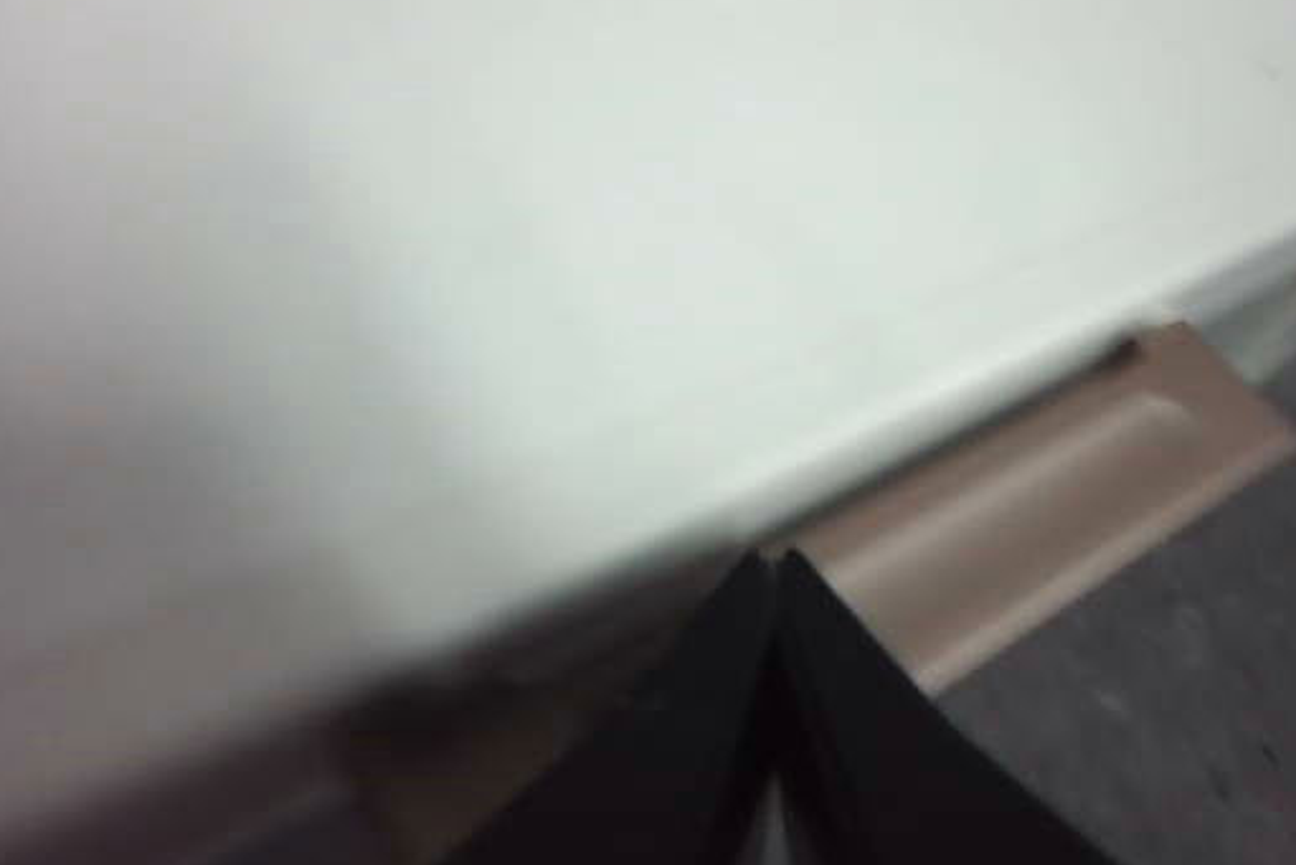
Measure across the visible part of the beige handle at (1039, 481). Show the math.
Real size ≈ 2.4 cm
Edges: (998, 421), (1104, 576)
Size in pixels = √((1104 − 998)² + (576 − 421)²) = 188 px
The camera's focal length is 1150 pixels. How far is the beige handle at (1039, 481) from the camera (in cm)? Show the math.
Distance from the camera = focal length × real size ÷ size in pixels = 1150 × 2.4 ÷ 188 = 14.7 cm
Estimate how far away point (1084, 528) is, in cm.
14.9
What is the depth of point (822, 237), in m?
0.149
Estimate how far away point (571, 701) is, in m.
0.120
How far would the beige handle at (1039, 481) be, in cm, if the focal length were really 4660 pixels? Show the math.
Distance from the camera = focal length × real size ÷ size in pixels = 4660 × 2.4 ÷ 188 = 59.5 cm
